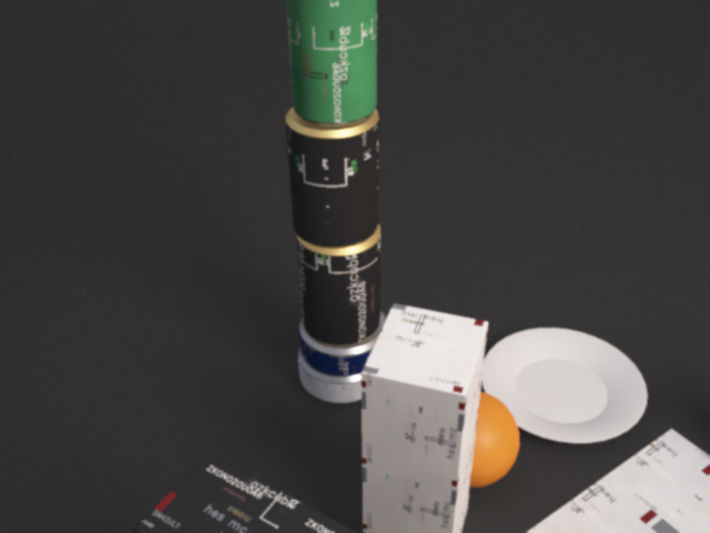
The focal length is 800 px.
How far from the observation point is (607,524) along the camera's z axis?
0.662 meters

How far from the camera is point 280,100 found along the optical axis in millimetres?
1336

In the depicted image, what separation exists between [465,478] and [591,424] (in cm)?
19.4

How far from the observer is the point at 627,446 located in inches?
28.69

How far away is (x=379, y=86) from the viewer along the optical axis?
4.521 feet

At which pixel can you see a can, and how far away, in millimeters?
[341, 291], 696 millimeters

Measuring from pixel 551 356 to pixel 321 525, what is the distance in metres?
0.450

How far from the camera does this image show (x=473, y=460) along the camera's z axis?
2.132 ft

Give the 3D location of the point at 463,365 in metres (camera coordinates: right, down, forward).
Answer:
(0.070, 0.064, 0.517)

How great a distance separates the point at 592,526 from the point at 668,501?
0.243ft

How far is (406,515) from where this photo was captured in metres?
0.585

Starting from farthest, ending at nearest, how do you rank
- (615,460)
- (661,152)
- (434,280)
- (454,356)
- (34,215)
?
(661,152) > (34,215) > (434,280) > (615,460) > (454,356)

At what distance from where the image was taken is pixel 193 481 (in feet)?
1.486

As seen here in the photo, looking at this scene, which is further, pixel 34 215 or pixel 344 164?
pixel 34 215

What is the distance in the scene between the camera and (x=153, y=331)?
867 millimetres

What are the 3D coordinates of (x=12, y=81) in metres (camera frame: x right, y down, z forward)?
(-0.605, -0.326, 1.414)

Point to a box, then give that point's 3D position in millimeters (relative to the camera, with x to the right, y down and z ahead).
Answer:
(421,421), at (43, 101, 523)

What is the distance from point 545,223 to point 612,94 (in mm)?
430

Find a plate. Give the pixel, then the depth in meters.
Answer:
(565,384), 0.788 meters

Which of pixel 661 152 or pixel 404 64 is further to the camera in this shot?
pixel 404 64
